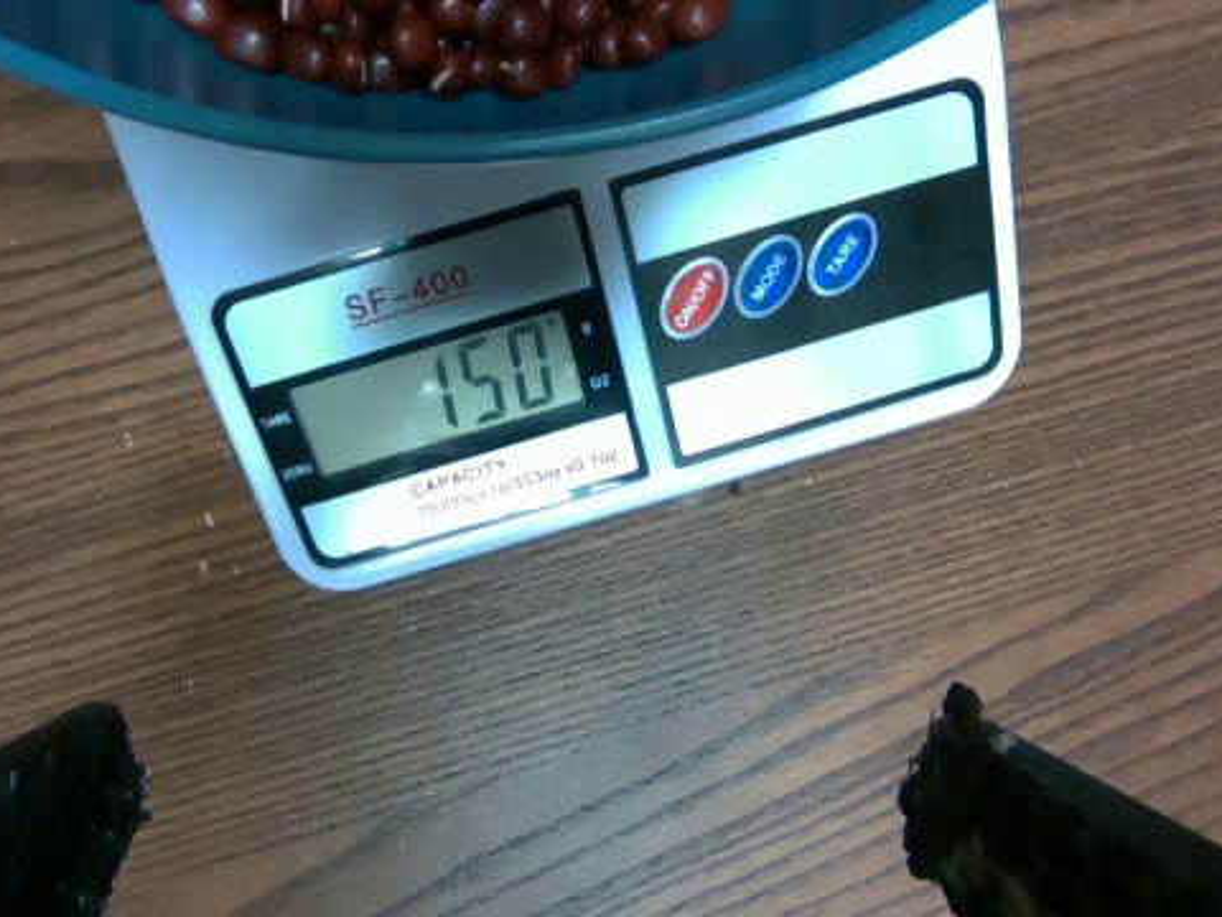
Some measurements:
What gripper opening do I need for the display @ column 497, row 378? 0.02 m.
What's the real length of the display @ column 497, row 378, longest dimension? 0.05 m.
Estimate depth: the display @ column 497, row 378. 0.16 m.
